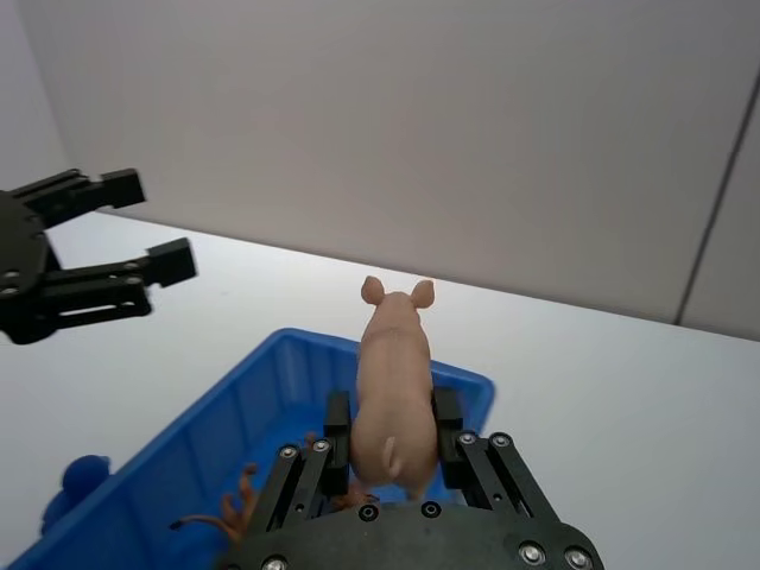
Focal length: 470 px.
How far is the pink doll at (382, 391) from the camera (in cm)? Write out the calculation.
Physical size ≈ 2.5 cm
Edges: (356, 389), (430, 397)
Size in pixels = sqrt((430 - 356)^2 + (397 - 389)^2) = 74 px
Depth = focal length * physical size / size in pixels = 470 * 2.5 / 74 = 15.9 cm
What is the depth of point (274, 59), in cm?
55.8
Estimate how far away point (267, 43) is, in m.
0.553
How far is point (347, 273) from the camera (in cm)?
60.7
